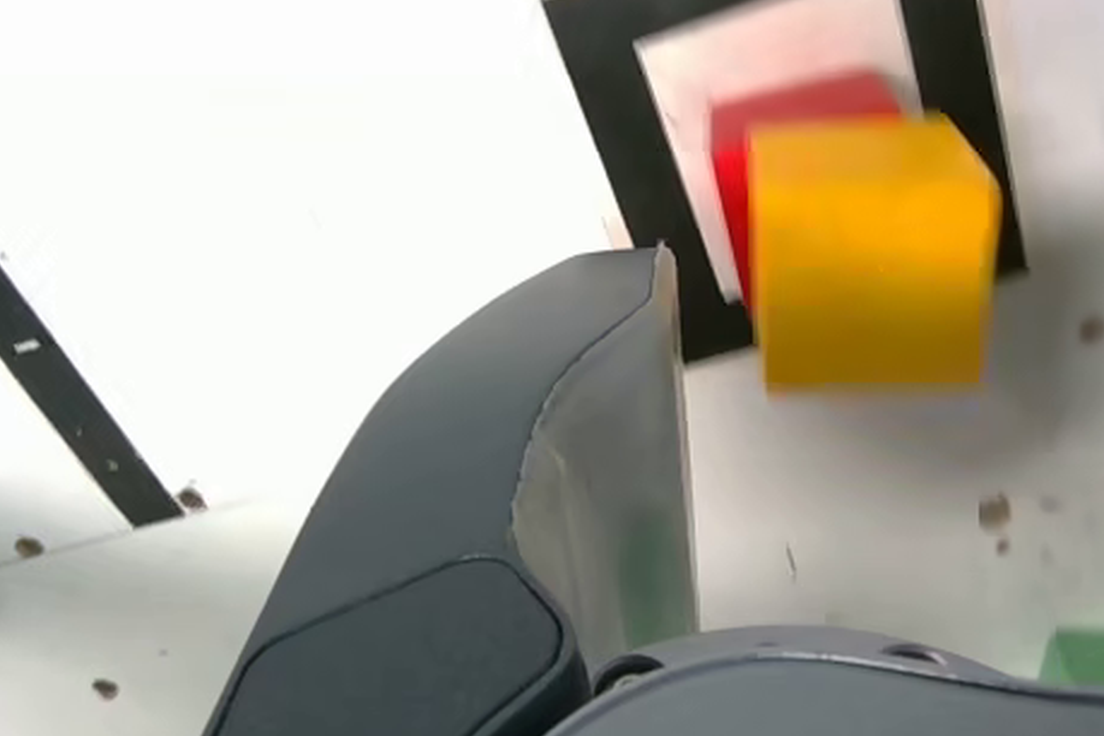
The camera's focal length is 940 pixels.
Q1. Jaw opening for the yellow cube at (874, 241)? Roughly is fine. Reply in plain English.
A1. My estimate is 41 millimetres.

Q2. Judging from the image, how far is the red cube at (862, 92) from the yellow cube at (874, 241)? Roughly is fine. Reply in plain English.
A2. About 65 millimetres, straight-line.

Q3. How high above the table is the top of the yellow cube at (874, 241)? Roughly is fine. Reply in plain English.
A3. It reaches 81 millimetres.

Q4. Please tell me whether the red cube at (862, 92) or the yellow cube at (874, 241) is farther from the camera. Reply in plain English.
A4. The red cube lies farther out.

